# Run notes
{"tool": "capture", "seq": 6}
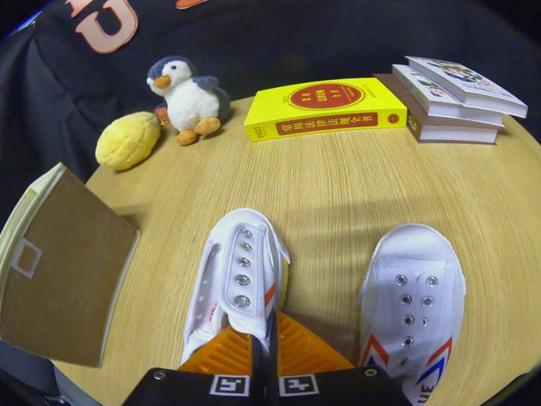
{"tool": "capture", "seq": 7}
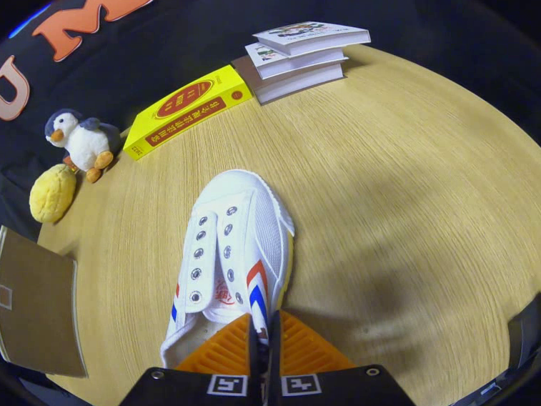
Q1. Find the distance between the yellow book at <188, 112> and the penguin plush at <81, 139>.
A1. 11.1 inches

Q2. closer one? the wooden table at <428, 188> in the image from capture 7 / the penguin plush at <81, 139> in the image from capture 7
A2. the wooden table

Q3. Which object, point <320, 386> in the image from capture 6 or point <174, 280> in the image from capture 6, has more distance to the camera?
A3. point <174, 280> in the image from capture 6

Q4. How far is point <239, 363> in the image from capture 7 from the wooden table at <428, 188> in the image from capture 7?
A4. 8.9 inches

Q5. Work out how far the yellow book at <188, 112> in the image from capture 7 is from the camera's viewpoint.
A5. 14.2 inches

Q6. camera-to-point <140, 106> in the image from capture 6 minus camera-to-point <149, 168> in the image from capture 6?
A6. 12.4 inches

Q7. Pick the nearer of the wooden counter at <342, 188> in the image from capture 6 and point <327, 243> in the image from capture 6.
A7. point <327, 243> in the image from capture 6

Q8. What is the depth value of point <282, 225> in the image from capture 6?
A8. 9.9 inches

